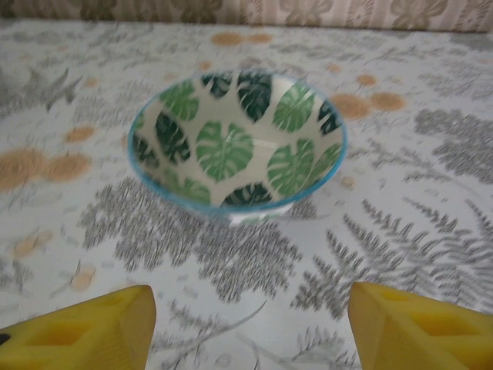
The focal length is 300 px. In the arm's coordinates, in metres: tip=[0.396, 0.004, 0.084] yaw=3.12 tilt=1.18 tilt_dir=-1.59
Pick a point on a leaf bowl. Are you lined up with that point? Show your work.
Leaf bowl: pixel (235, 142)
Spot straight below the gripper: (251, 355)
Gap right in the image ≈ -0.010 m
Gap up in the image ≈ 0.138 m
Image right, in the arm's axes = (cos(yaw), sin(yaw)) = (cos(3.12), sin(3.12)) = (-1.000, 0.022)
Image up, in the arm's axes = (-sin(yaw), cos(yaw)) = (-0.022, -1.000)
Move = gap right * image right + gap up * image up = -0.010 * (-1.000, 0.022) + 0.138 * (-0.022, -1.000) = (0.007, -0.138) m
New position = tip + move = (0.396, 0.004) + (0.007, -0.138) = (0.403, -0.134) m
Length of the move = sqrt(0.007^2 + (-0.138)^2) = 0.138 m
Lined up (within 0.02 m)? 0.138 >= 0.02, so no
